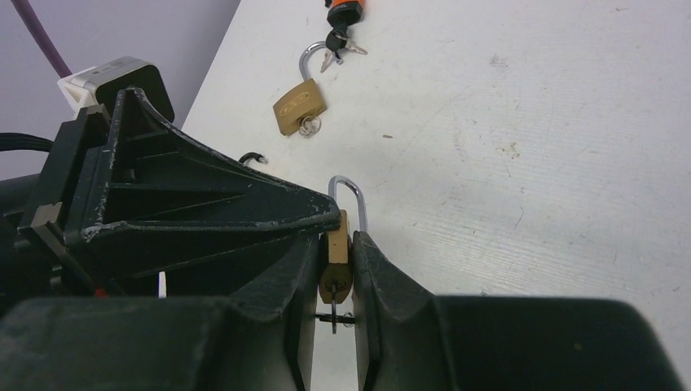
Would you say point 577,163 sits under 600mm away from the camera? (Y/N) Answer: Y
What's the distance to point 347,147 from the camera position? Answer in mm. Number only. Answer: 405
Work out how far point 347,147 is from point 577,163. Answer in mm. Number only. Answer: 223
